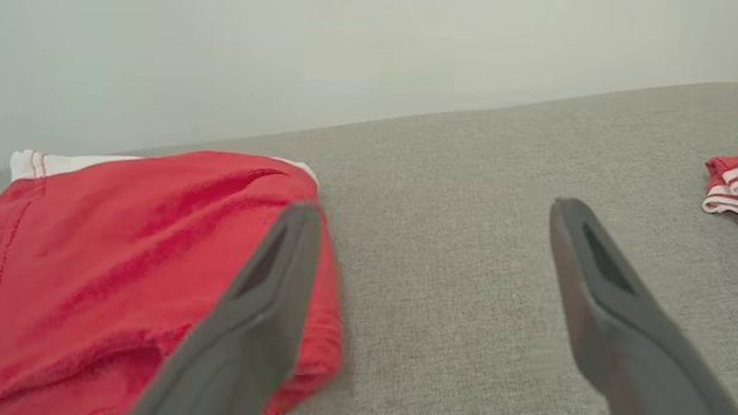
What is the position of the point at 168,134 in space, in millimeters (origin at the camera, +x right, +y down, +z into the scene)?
(-229, -85, 708)

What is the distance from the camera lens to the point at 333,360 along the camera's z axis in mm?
223

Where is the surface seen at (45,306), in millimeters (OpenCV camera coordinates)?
(-130, 40, 254)

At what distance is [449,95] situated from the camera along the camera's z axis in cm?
66.0

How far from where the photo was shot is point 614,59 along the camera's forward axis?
624mm

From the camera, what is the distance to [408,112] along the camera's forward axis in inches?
26.52

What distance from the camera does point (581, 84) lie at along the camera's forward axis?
0.640 m

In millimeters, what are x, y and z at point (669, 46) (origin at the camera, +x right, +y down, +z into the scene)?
(340, -184, 610)

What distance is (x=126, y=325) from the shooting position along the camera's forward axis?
0.761 feet

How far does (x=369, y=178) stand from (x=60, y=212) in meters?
0.176

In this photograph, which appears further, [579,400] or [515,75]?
[515,75]

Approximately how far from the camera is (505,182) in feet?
1.172

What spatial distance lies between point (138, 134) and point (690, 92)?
0.598 m

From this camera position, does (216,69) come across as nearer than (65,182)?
No

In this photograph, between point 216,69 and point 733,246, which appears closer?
point 733,246

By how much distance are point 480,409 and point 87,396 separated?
0.147 m

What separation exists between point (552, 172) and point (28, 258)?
0.929 feet

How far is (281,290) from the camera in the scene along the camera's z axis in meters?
0.090

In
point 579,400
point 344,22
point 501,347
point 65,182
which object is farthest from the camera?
point 344,22

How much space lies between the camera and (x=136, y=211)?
297 millimetres

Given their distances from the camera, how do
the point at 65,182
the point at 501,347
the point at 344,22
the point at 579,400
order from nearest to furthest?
1. the point at 579,400
2. the point at 501,347
3. the point at 65,182
4. the point at 344,22

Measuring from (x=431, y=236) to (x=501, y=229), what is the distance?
39mm

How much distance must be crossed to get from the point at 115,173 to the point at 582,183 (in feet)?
0.860
